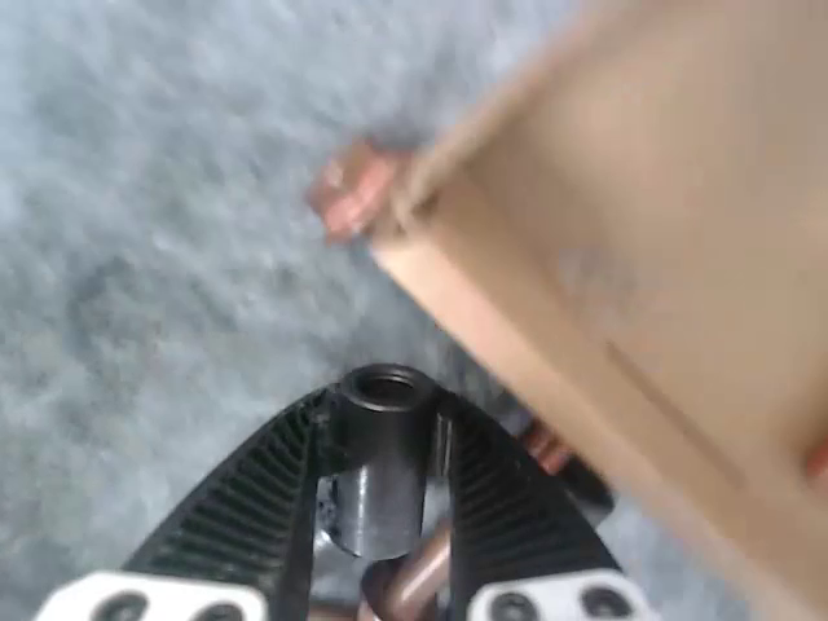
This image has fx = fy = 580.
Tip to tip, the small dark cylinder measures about 3.9 centimetres.
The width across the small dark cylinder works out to 1.7 centimetres.
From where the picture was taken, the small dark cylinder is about 10.7 centimetres away.
